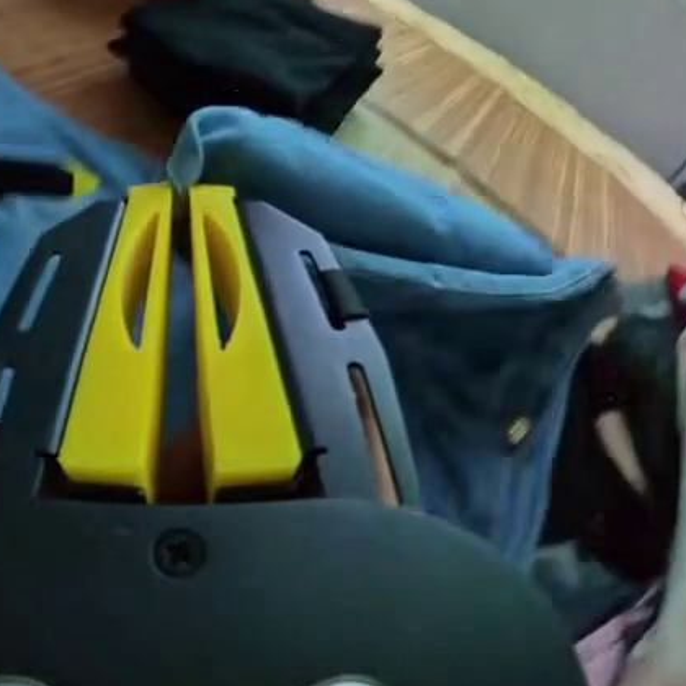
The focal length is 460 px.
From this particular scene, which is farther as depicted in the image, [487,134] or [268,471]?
[487,134]

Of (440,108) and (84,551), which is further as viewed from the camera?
(440,108)

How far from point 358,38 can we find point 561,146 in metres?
0.86

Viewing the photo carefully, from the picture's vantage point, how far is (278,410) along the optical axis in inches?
2.91

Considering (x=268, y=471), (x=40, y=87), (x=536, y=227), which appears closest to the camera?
(x=268, y=471)

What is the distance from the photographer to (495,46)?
198.8 cm

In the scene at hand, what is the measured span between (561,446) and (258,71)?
614 millimetres

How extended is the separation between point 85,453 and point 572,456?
0.62 metres

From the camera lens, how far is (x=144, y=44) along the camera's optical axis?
1.633 ft

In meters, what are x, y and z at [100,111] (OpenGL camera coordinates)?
(-0.318, 0.305, -0.497)

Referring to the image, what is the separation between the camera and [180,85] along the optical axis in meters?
0.53

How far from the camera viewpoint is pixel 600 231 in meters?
1.03

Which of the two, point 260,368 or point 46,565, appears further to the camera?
point 260,368

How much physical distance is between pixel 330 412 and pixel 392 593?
0.099 feet

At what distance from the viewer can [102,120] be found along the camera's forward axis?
49.1 cm

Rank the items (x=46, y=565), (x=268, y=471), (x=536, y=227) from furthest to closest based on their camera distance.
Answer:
(x=536, y=227) → (x=268, y=471) → (x=46, y=565)

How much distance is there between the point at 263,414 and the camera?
73 mm

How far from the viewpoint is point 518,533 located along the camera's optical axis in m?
0.48

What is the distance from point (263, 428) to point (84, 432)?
2.7cm

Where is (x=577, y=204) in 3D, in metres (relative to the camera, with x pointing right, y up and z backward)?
(0.587, 0.289, -1.052)

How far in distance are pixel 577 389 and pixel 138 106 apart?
0.73 meters

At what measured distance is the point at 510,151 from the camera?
103.5 cm

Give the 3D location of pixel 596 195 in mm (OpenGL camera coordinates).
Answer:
(715, 342, -1159)
